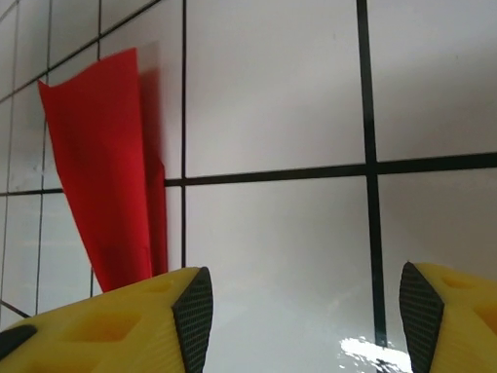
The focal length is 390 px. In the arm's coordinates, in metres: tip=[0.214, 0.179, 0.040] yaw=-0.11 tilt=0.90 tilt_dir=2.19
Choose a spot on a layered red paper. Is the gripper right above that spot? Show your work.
Layered red paper: pixel (106, 109)
Going straight down, the gripper lands at: (371, 268)
Error right in the picture: about -0.151 m
Error up in the picture: about 0.074 m
Picture right, in the arm's axes = (cos(yaw), sin(yaw)) = (cos(-0.11), sin(-0.11)) = (0.994, -0.110)
Picture up, in the arm's axes = (-sin(yaw), cos(yaw)) = (0.110, 0.994)
Move = error right * picture right + error up * picture up = -0.151 * (0.994, -0.110) + 0.074 * (0.110, 0.994) = (-0.142, 0.090) m
New position = tip + move = (0.214, 0.179) + (-0.142, 0.090) = (0.072, 0.269) m
Length of the move = sqrt((-0.142)^2 + 0.090^2) = 0.168 m
Lined up (within 0.02 m)? 0.168 >= 0.02, so no
